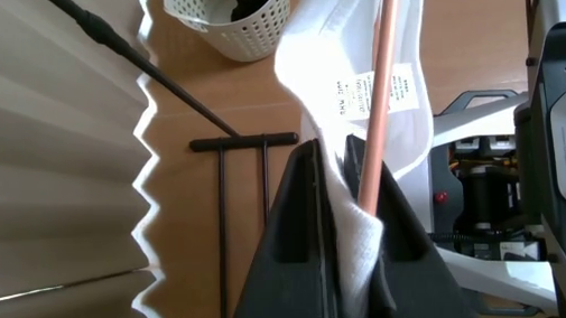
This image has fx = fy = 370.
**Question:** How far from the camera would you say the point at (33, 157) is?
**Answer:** Approximately 0.84 metres

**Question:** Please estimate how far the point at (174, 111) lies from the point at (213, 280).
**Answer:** Approximately 0.65 metres

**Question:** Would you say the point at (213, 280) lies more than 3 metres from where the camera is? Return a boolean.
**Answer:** False

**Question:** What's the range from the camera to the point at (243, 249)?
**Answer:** Approximately 1.27 metres

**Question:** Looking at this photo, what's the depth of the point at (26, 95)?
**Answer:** Approximately 0.84 metres

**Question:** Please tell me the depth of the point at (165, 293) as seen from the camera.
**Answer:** Approximately 1.30 metres

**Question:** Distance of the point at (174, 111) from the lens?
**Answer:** Approximately 1.42 metres

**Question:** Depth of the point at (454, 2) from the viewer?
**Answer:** Approximately 1.28 metres

